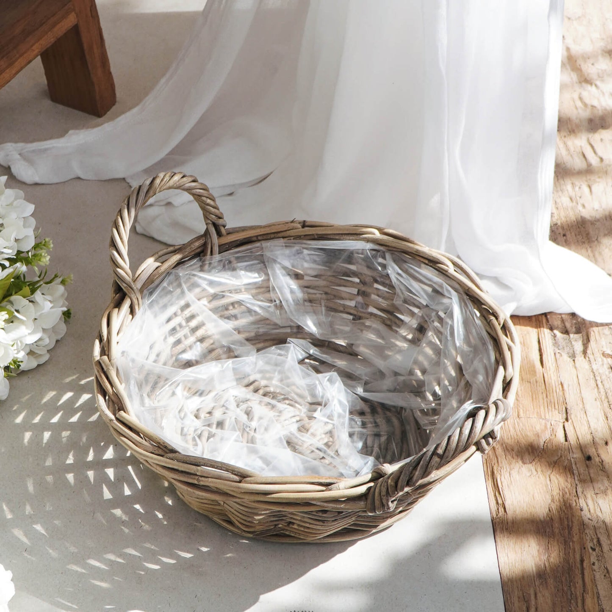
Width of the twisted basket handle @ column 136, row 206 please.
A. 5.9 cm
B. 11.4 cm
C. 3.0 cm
B
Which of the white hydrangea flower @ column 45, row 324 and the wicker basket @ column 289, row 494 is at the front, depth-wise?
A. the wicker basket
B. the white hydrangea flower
A
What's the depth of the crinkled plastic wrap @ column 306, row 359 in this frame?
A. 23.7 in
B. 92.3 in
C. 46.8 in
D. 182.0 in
C
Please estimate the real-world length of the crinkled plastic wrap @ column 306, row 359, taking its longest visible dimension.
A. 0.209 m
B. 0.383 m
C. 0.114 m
B
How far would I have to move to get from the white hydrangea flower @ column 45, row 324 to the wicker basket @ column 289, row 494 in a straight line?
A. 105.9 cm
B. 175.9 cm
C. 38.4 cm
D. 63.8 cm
C
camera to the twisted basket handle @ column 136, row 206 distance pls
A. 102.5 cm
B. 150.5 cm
A
